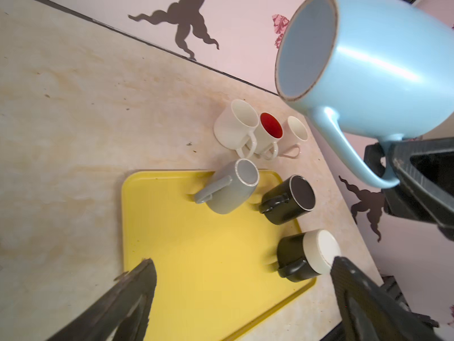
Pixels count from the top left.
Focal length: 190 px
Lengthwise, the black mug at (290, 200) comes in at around 0.119 m.
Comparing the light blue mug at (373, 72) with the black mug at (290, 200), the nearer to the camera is the light blue mug.
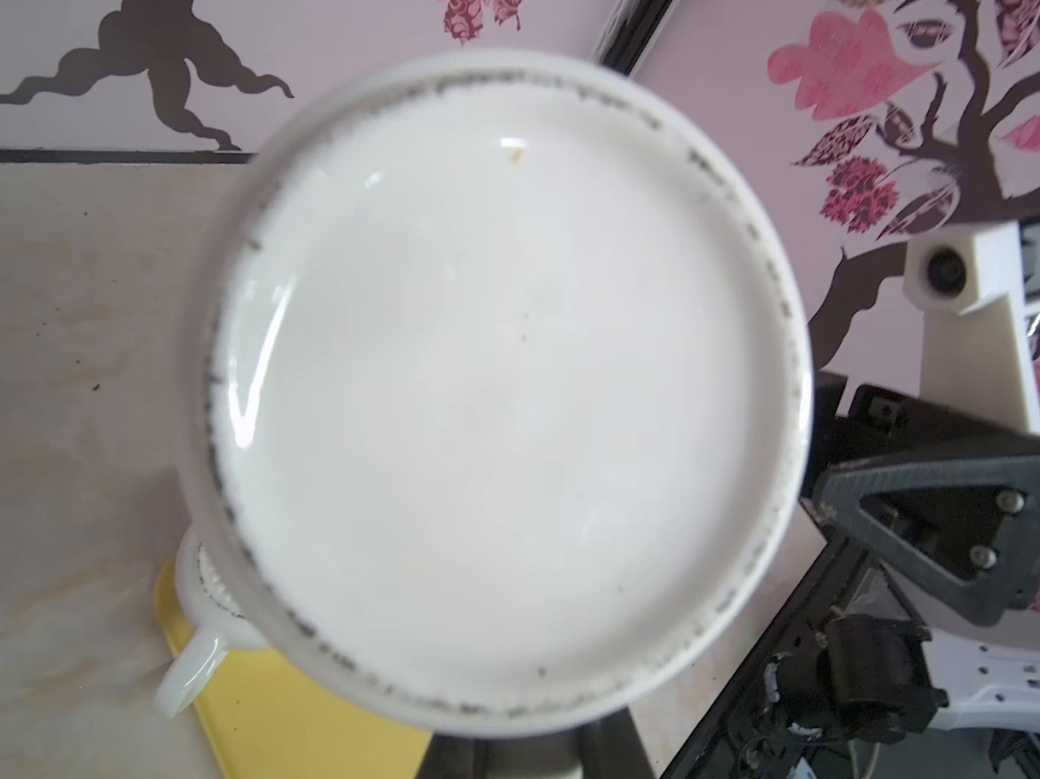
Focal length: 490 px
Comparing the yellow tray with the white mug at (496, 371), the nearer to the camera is the white mug.
